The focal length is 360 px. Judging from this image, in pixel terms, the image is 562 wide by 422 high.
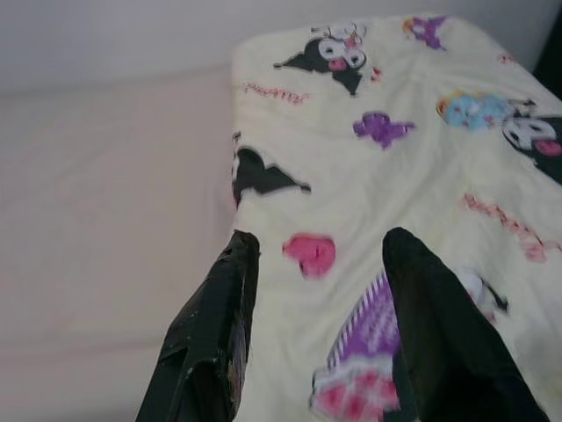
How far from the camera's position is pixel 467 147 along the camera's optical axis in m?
0.602

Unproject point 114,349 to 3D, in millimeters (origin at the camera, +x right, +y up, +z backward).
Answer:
(-237, -196, -500)

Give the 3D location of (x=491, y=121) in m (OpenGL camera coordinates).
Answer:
(0.371, 0.157, -0.639)

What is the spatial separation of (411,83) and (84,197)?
728mm

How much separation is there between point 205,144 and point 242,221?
0.305 m

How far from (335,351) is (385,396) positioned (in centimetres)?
6.6

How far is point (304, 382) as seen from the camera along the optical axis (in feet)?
1.263

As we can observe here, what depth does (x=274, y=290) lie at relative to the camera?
0.439 m

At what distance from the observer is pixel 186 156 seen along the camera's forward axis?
2.500 ft

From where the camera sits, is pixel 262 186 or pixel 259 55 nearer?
pixel 262 186

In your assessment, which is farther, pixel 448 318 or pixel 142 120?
pixel 142 120

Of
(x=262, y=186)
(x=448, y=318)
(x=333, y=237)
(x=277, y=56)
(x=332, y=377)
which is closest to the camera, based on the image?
(x=448, y=318)

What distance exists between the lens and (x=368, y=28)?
0.869m

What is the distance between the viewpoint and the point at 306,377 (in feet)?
1.273

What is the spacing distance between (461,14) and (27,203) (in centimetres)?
117.1

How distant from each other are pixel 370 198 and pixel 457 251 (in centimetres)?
14.0

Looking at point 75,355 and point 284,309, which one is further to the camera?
point 75,355

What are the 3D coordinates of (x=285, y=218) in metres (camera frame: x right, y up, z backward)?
(0.003, -0.013, -0.525)

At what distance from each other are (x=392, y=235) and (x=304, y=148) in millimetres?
535

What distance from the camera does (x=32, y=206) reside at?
764 millimetres

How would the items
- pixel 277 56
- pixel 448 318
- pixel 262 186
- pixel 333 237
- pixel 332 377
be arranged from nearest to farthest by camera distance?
pixel 448 318, pixel 332 377, pixel 333 237, pixel 262 186, pixel 277 56

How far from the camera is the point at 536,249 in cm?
45.9

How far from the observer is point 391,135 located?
63.0 cm
